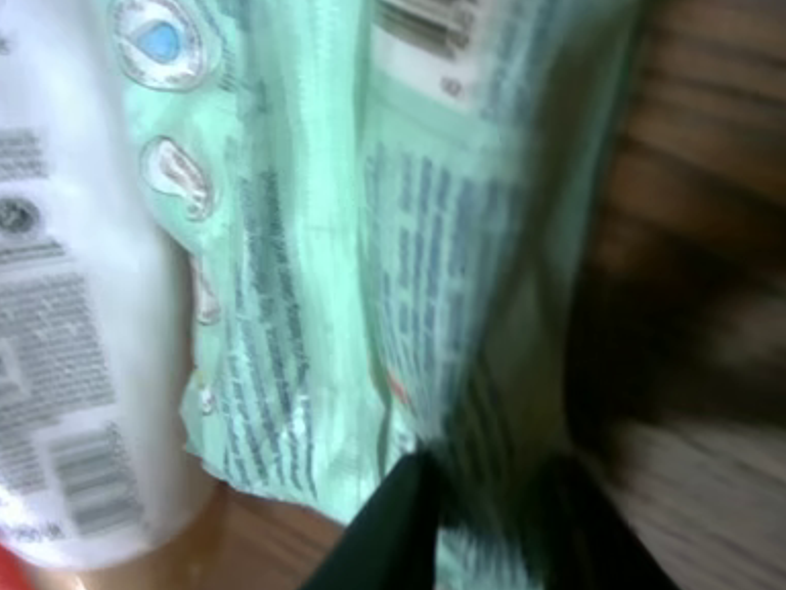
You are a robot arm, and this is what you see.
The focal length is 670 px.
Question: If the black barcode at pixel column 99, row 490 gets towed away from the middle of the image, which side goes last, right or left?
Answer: right

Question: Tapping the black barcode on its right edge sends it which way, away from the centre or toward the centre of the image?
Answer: away from the centre

